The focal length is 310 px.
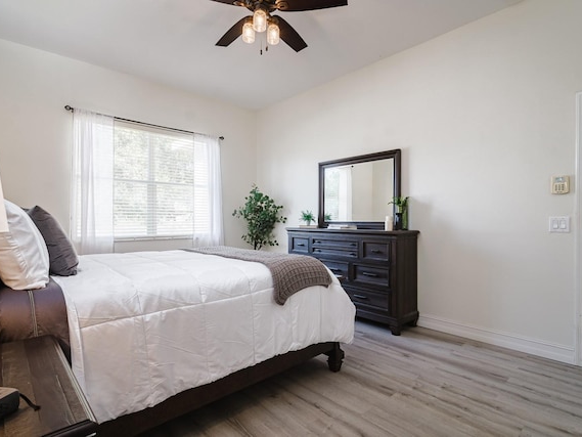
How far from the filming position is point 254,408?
5.97 ft

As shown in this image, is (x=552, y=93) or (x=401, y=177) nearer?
(x=552, y=93)

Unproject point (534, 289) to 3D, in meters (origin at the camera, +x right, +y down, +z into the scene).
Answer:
(2.02, 0.58, 2.54)

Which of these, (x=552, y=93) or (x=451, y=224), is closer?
(x=552, y=93)

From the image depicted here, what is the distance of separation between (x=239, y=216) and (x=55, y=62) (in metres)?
2.91

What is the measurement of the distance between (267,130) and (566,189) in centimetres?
397

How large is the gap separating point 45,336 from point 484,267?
3.15m

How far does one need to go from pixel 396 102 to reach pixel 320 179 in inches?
52.6

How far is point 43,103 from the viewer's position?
3461 mm

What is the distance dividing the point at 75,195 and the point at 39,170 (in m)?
0.41

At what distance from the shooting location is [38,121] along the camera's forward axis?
11.3 feet

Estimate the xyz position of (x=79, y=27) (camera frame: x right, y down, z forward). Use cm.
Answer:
(-200, -181, 300)

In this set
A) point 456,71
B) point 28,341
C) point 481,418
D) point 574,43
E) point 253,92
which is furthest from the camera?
point 253,92

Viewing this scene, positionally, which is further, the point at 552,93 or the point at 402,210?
the point at 402,210

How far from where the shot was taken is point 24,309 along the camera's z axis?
3.96ft

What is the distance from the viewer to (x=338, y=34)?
10.1 ft

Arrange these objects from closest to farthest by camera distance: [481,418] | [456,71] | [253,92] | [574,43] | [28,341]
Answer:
[28,341] < [481,418] < [574,43] < [456,71] < [253,92]

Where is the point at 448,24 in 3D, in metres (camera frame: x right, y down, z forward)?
(1.49, -1.83, 2.91)

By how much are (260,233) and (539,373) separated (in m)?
3.65

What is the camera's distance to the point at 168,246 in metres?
4.29

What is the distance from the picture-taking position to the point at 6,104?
3.27 meters

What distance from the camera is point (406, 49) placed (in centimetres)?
335

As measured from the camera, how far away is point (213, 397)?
5.43 ft
